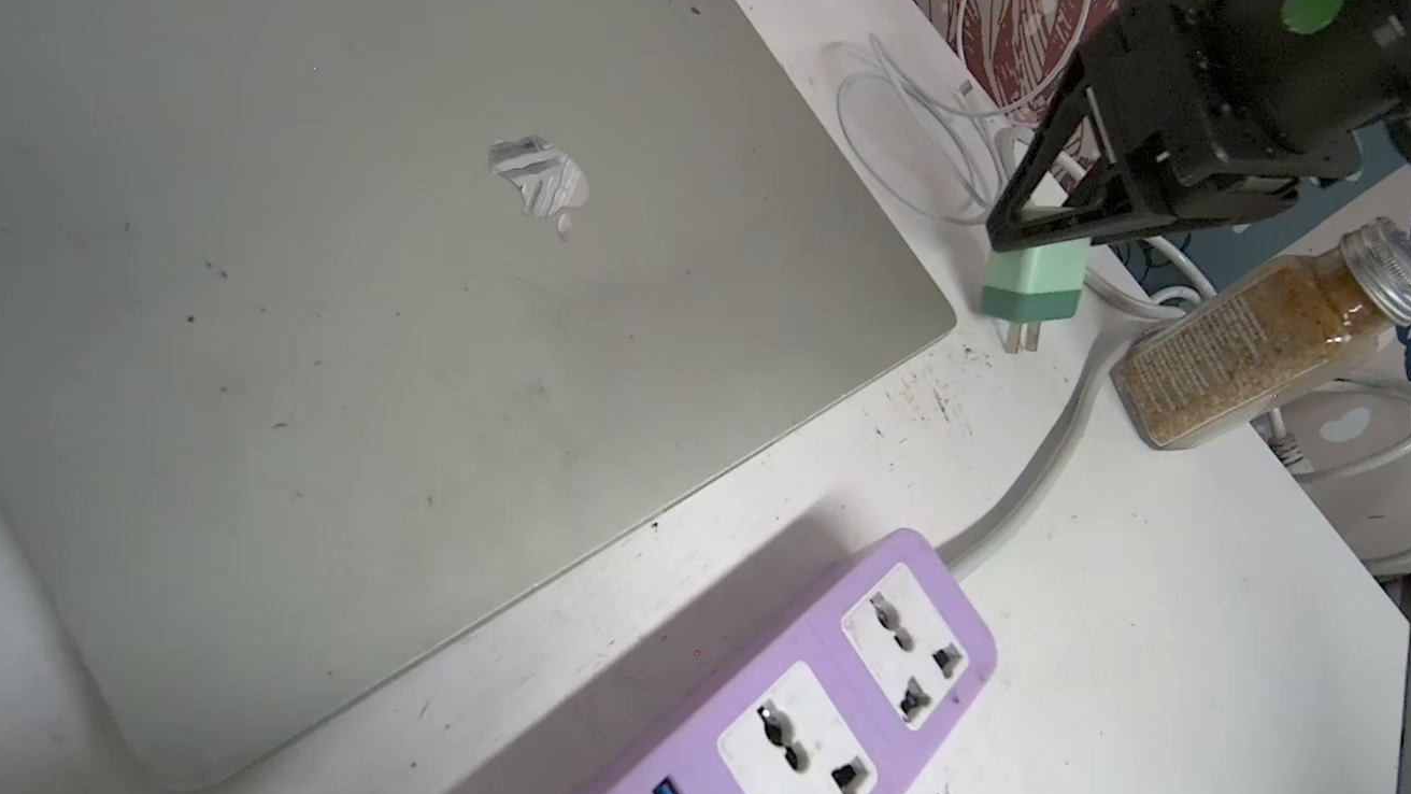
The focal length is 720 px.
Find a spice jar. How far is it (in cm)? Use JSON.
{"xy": [1265, 345], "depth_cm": 31.8}
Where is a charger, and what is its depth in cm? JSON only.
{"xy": [1030, 284], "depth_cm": 29.3}
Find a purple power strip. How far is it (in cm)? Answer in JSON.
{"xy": [794, 781], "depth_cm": 16.8}
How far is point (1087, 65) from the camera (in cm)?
23.8
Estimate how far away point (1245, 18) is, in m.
0.217
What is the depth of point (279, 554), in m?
0.155
